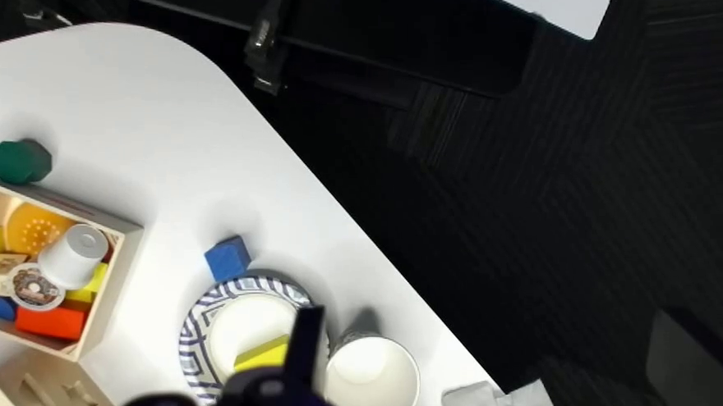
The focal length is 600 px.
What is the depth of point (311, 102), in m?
1.39
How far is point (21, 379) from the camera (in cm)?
54.0
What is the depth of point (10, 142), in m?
0.56
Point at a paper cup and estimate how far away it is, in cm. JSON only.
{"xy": [373, 370], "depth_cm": 56.4}
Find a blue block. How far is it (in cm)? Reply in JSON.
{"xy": [227, 257], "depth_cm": 57.0}
